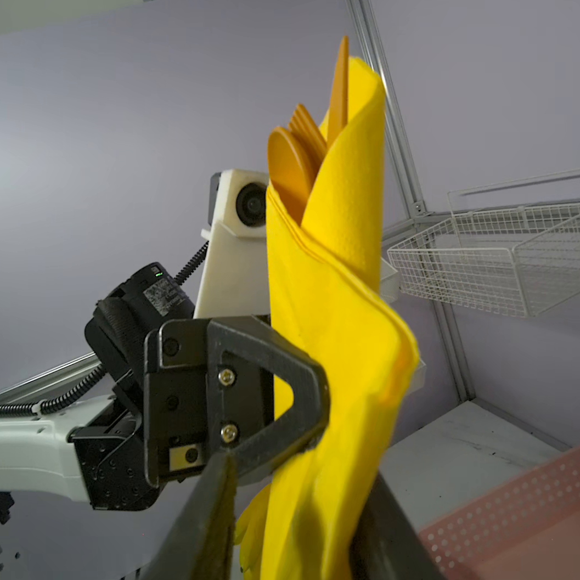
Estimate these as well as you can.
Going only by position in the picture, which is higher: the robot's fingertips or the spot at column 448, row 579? the robot's fingertips
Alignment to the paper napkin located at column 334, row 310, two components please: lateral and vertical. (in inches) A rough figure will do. 1 inch to the right and 1 inch up
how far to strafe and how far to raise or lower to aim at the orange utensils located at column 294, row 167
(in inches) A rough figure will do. 0 inches to the right and 2 inches up
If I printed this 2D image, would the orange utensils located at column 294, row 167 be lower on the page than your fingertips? no
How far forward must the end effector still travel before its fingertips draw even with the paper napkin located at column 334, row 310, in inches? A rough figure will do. 1 inch
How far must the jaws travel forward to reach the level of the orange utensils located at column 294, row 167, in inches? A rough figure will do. 3 inches
